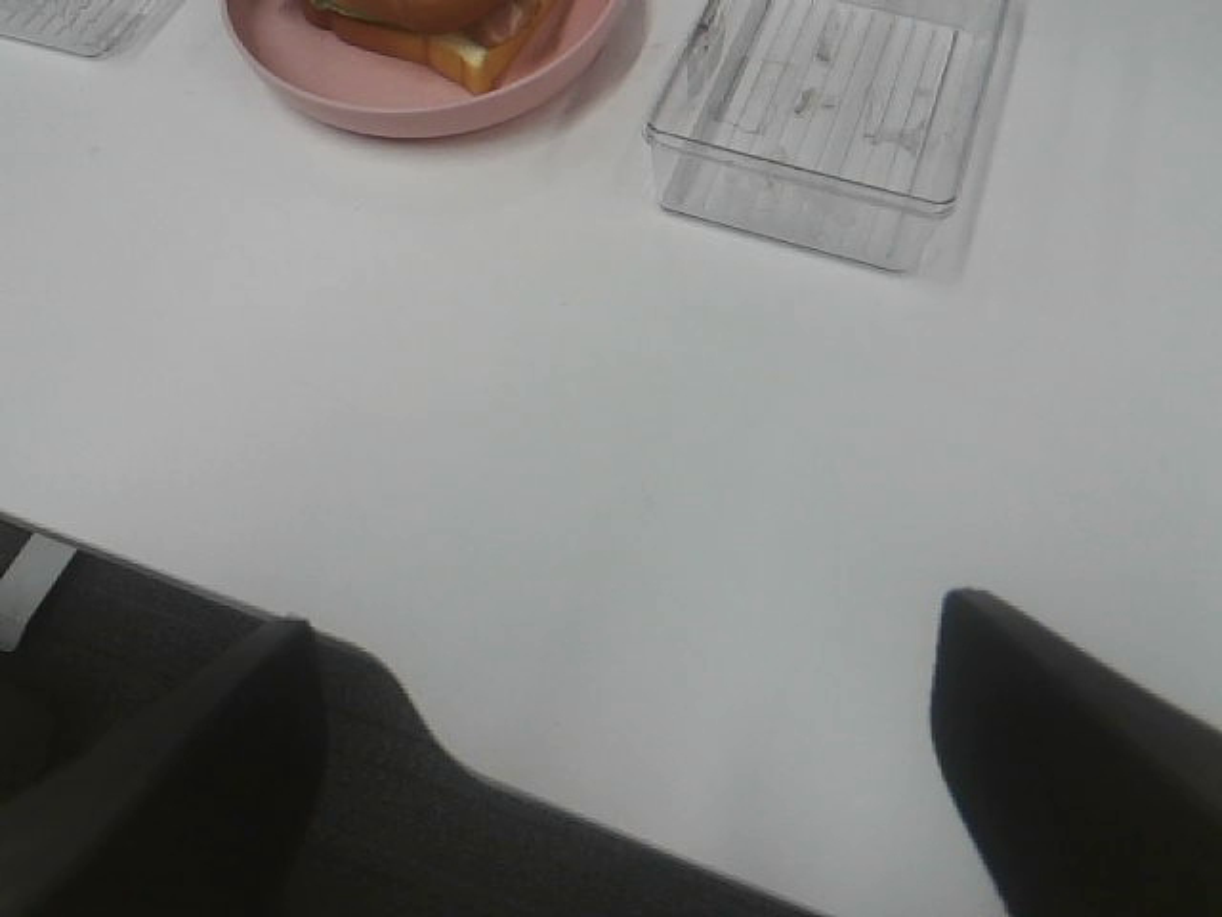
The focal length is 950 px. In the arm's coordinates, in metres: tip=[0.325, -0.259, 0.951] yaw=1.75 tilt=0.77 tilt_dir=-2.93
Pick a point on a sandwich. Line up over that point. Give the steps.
Sandwich: at (468, 39)
Spot straight below the gripper: (614, 777)
Gap right in the image: about -0.069 m
Gap up in the image: about 0.339 m
Image right, in the arm's axes = (cos(yaw), sin(yaw)) = (cos(1.75), sin(1.75)) = (-0.178, 0.984)
Image up, in the arm's axes = (-sin(yaw), cos(yaw)) = (-0.984, -0.178)
Move = gap right * image right + gap up * image up = -0.069 * (-0.178, 0.984) + 0.339 * (-0.984, -0.178) = (-0.321, -0.128) m
Goal = tip + move = (0.325, -0.259) + (-0.321, -0.128) = (0.004, -0.387) m
Length of the move = sqrt((-0.321)^2 + (-0.128)^2) = 0.346 m
Already lined up (within 0.02 m)? 0.346 >= 0.02, so no
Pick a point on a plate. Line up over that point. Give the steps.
Plate: at (358, 90)
Spot straight below the gripper: (614, 777)
Gap right in the image: about -0.126 m
Gap up in the image: about 0.325 m
Image right, in the arm's axes = (cos(yaw), sin(yaw)) = (cos(1.75), sin(1.75)) = (-0.178, 0.984)
Image up, in the arm's axes = (-sin(yaw), cos(yaw)) = (-0.984, -0.178)
Move = gap right * image right + gap up * image up = -0.126 * (-0.178, 0.984) + 0.325 * (-0.984, -0.178) = (-0.297, -0.182) m
Goal = tip + move = (0.325, -0.259) + (-0.297, -0.182) = (0.028, -0.441) m
Length of the move = sqrt((-0.297)^2 + (-0.182)^2) = 0.348 m
Already lined up (within 0.02 m)? 0.348 >= 0.02, so no
